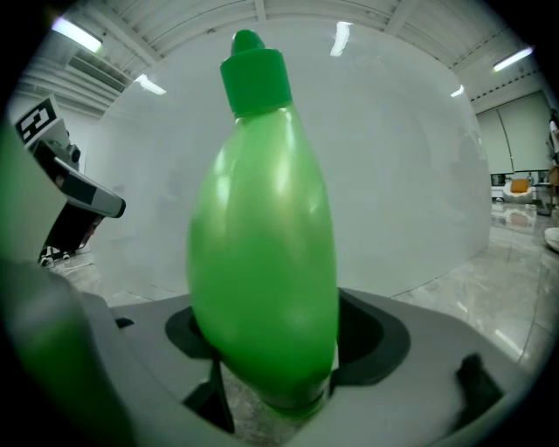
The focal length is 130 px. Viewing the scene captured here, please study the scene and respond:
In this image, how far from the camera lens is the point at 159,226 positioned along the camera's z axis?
0.195 meters

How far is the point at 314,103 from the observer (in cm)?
21.8

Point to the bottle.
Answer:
(262, 253)

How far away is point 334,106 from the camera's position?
0.707 feet
